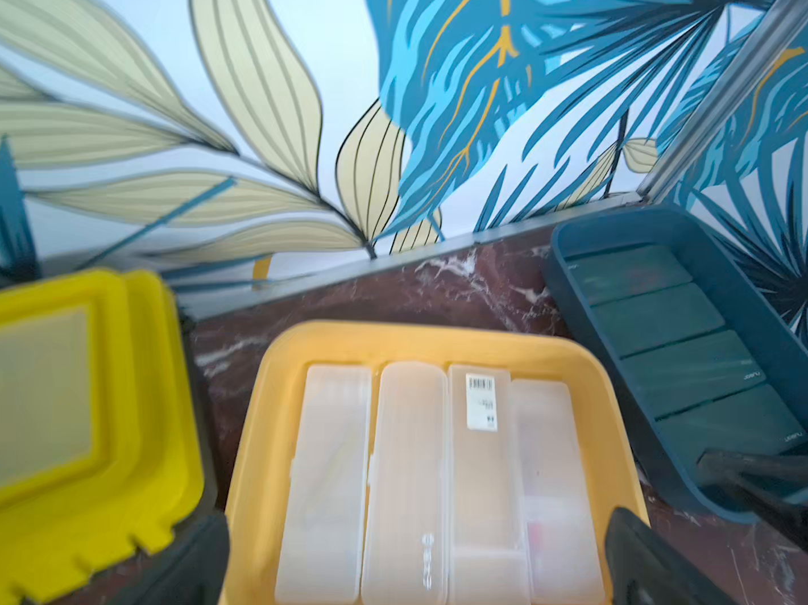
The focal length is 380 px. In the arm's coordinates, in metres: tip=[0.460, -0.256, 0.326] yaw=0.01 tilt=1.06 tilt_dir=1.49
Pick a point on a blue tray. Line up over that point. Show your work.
Blue tray: at (633, 404)
Going straight down, the gripper lands at: (361, 562)
Offset right in the picture ≈ 0.265 m
Offset up in the picture ≈ 0.129 m
Picture right, in the arm's axes = (cos(yaw), sin(yaw)) = (cos(0.01), sin(0.01)) = (1.000, 0.010)
Picture up, in the arm's axes = (-sin(yaw), cos(yaw)) = (-0.010, 1.000)
Move = offset right × picture right + offset up × picture up = 0.265 × (1.000, 0.010) + 0.129 × (-0.010, 1.000) = (0.264, 0.132) m
Target = tip + move = (0.460, -0.256) + (0.264, 0.132) = (0.724, -0.124) m
Length of the move = √(0.264² + 0.132²) = 0.295 m
Lined up before the move (within 0.02 m)? 0.295 ≥ 0.02, so no
